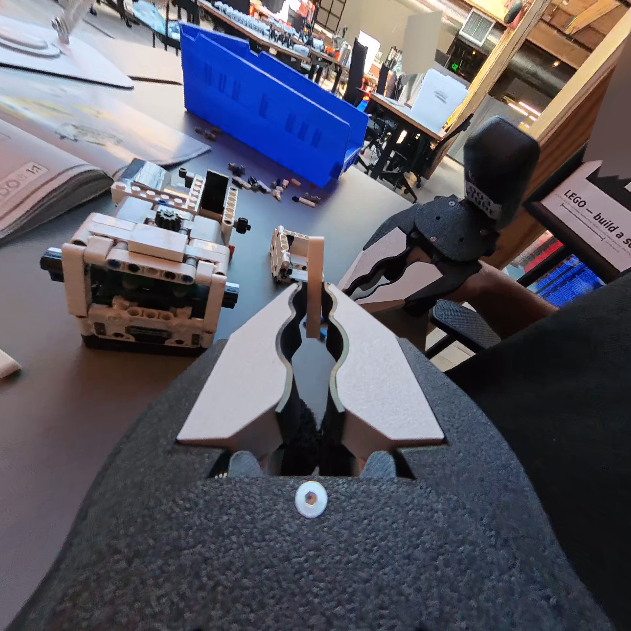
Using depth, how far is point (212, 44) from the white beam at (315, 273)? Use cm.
Approx. 45.0 centimeters

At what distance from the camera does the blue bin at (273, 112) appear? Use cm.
Approx. 40.6 centimeters

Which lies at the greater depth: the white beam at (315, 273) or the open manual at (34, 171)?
The open manual

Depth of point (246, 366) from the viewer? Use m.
Approx. 0.084 meters

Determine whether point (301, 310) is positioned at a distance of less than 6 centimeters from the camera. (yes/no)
No

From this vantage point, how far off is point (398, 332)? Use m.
Approx. 0.285 meters

